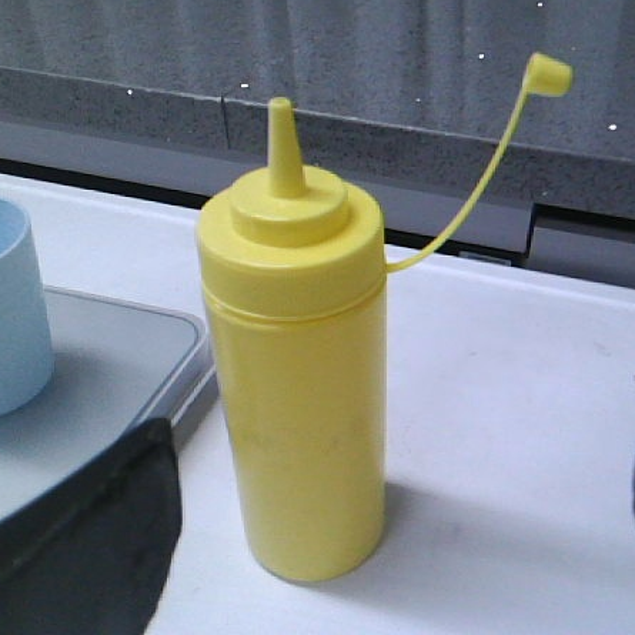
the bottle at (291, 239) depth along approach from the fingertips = 10.7 centimetres
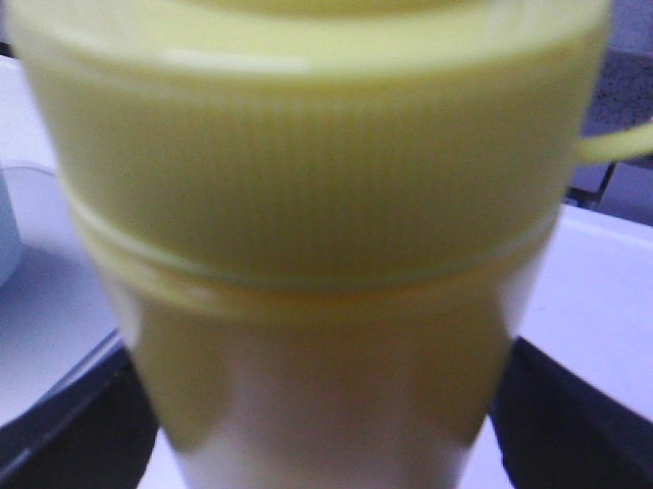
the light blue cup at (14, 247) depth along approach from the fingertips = 8.1 centimetres
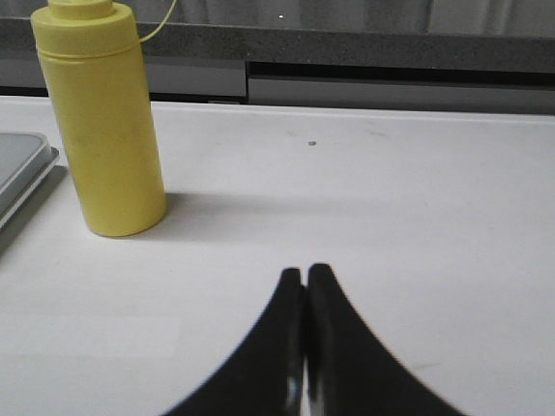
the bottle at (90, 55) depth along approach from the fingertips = 19.6 centimetres
